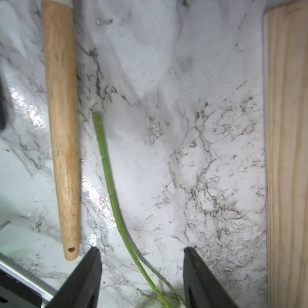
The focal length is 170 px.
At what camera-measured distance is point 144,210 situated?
171 mm

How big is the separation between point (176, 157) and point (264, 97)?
0.087 meters

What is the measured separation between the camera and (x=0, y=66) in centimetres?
9.5

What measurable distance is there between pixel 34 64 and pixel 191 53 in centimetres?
10.2

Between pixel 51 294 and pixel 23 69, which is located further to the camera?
pixel 51 294

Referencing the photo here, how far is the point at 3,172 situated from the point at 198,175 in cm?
16.3

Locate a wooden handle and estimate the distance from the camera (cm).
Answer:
(64, 133), 10.6 cm

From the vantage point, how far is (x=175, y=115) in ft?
0.457

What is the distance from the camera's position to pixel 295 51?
12.0 cm

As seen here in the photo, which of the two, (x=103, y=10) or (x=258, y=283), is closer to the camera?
(x=103, y=10)

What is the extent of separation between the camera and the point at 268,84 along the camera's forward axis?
0.148 m

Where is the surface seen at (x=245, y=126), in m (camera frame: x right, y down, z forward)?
(0.080, -0.023, 0.162)

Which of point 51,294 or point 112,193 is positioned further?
point 51,294

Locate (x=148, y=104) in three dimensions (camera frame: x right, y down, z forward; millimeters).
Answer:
(-4, -35, 130)

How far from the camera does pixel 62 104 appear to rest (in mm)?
99

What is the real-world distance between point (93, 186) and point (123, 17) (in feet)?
0.381

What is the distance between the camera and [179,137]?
148 millimetres

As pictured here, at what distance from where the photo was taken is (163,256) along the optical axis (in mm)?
209
